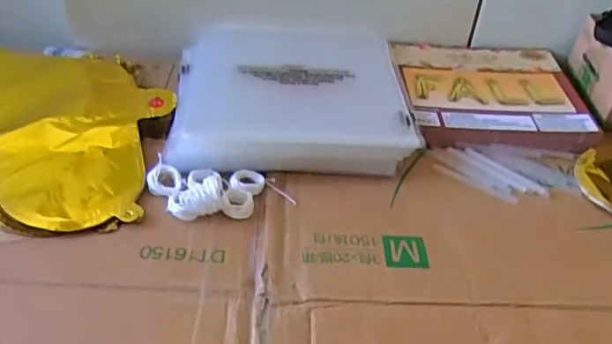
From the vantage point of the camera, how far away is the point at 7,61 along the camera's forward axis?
62.4 centimetres

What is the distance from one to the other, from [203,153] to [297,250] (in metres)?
0.125

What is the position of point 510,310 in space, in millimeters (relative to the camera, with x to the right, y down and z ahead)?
(146, 100, 414)

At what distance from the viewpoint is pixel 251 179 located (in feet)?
1.656

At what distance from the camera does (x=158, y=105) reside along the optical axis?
1.848ft

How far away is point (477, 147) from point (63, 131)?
15.37 inches

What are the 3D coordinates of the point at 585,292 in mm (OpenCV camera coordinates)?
(207, 89, 429)

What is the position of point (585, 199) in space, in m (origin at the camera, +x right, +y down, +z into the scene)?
(0.250, 0.025, 0.514)

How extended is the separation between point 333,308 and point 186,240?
129 mm

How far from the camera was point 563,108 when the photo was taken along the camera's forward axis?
59.8cm

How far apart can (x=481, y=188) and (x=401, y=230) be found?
9.5 centimetres

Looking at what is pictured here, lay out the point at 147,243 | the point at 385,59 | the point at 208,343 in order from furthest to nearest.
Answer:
the point at 385,59, the point at 147,243, the point at 208,343

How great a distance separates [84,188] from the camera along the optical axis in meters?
0.478

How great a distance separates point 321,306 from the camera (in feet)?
1.352

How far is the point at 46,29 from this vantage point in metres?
0.977

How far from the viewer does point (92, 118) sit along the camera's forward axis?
1.806 ft

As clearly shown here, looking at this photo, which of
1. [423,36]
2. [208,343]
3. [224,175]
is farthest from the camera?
[423,36]

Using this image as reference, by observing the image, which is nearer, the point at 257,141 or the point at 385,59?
the point at 257,141

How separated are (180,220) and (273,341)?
0.134 m

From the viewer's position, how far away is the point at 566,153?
558mm

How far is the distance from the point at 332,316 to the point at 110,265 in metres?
0.168

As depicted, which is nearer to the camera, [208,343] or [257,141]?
[208,343]
